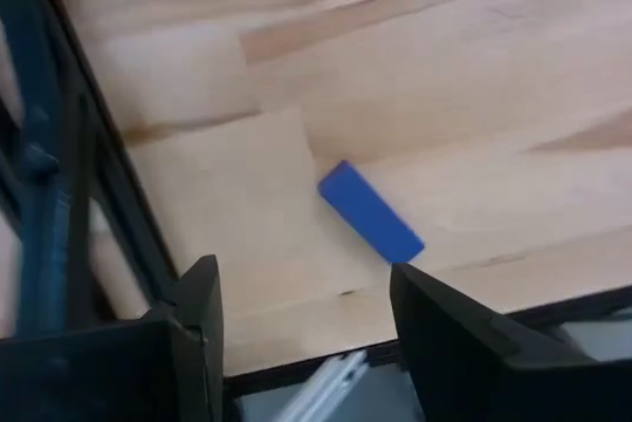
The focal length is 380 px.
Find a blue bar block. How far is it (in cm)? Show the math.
Position in the image: (344, 188)
Edge pixels: (356, 230), (384, 202)
Apparent span = sqrt((384 - 356)^2 + (230 - 202)^2) = 40 px
Actual span: about 2.4 cm
Distance from the camera = focal length * actual span / apparent span = 380 * 2.4 / 40 = 22.8 cm
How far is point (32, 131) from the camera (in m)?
0.156
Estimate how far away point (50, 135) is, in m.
0.157
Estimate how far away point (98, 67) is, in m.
0.206
